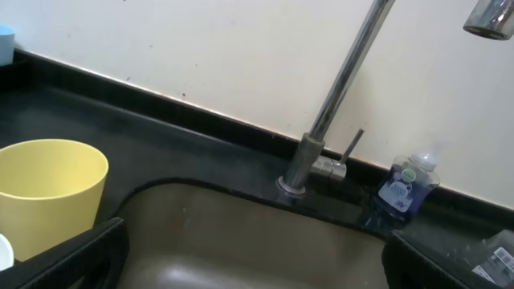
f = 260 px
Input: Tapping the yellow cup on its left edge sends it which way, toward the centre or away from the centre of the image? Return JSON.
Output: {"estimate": "toward the centre"}
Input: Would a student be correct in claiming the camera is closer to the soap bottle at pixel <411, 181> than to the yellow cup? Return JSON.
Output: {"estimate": "no"}
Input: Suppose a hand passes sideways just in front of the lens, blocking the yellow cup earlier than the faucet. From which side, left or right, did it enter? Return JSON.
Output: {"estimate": "left"}
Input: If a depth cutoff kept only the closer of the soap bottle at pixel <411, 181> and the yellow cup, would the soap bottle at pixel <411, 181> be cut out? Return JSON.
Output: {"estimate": "yes"}
